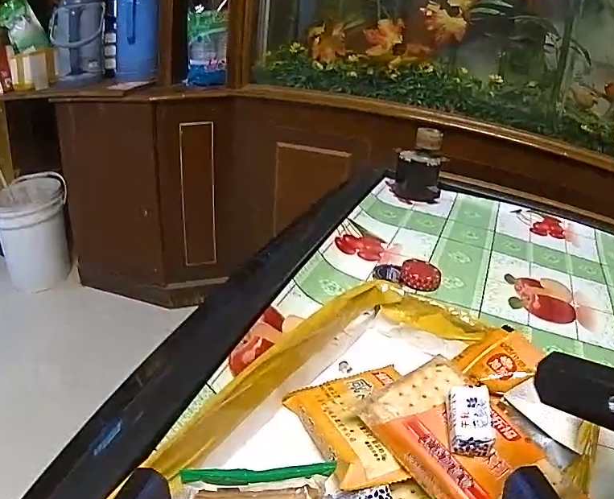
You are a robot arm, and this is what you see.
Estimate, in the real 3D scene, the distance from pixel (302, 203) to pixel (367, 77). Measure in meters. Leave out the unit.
0.422
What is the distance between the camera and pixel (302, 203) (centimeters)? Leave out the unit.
149.8
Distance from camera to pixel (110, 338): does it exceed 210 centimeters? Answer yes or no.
no
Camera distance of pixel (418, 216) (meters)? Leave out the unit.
0.592
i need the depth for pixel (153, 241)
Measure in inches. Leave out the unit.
61.1
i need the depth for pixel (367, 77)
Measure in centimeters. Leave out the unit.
132.5
